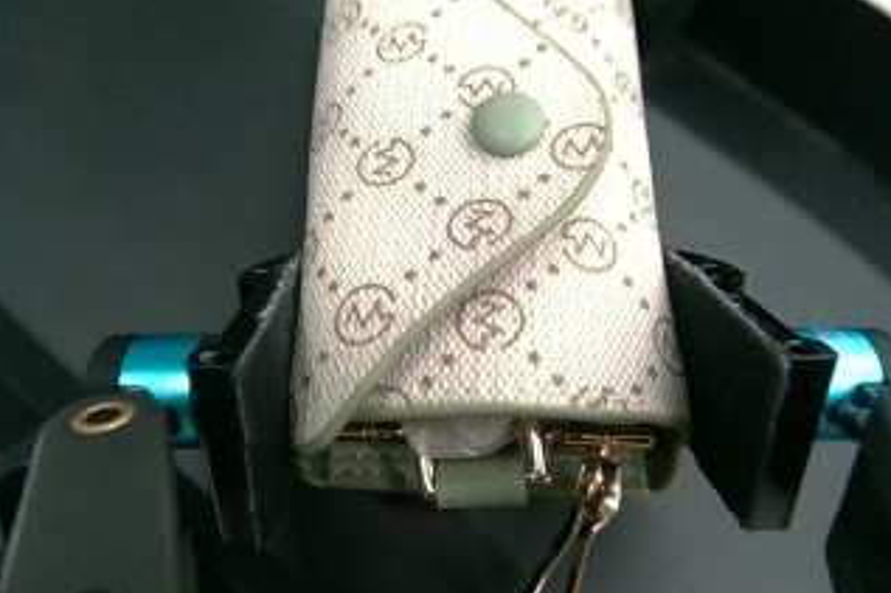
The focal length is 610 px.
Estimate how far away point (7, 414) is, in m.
0.10
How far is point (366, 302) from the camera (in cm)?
8.7
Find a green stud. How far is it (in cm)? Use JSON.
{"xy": [507, 125], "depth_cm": 9.2}
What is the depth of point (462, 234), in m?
0.09
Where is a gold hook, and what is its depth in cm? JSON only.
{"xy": [600, 481], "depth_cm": 8.5}
